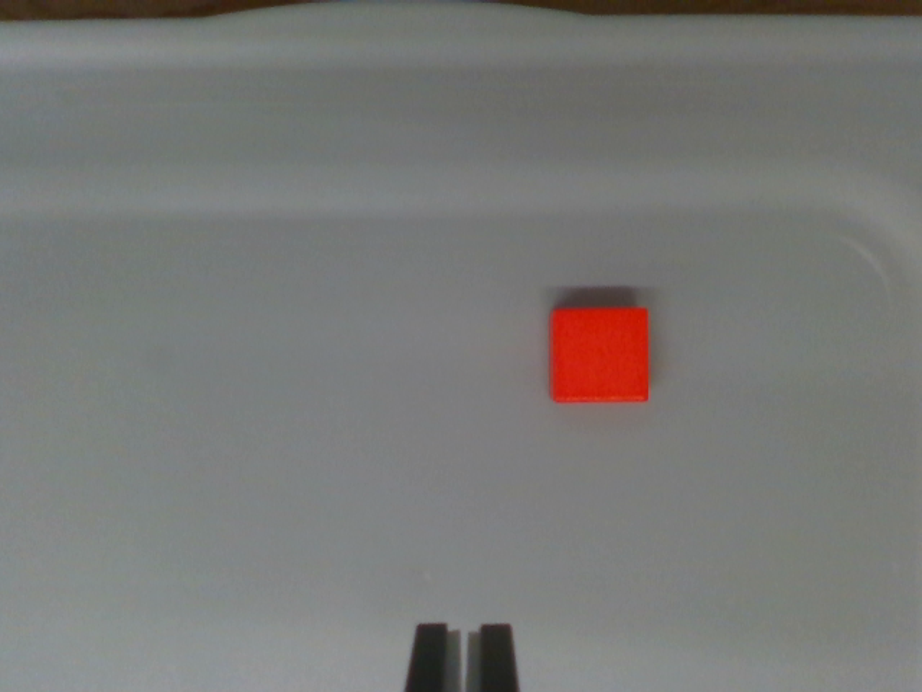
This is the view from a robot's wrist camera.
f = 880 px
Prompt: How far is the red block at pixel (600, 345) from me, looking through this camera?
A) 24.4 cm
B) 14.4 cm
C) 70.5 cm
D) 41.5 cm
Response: D

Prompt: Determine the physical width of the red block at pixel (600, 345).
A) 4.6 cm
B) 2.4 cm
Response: A

